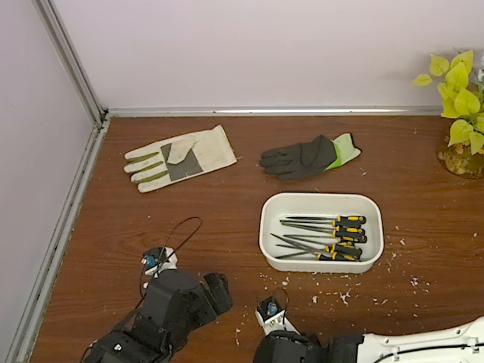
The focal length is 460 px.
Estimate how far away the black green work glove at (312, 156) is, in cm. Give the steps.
Edges: (265, 168), (358, 145)
True size ≈ 24.2 cm
Size in pixels = √((358 − 265)² + (168 − 145)²) = 96 px
Depth = focal length × true size ÷ size in pixels = 460 × 24.2 ÷ 96 = 116.0 cm
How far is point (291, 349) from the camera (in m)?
0.614
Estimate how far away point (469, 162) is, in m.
1.100
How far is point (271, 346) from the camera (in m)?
0.624
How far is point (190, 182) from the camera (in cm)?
110.5
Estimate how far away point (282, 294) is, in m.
0.738
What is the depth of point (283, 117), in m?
1.243
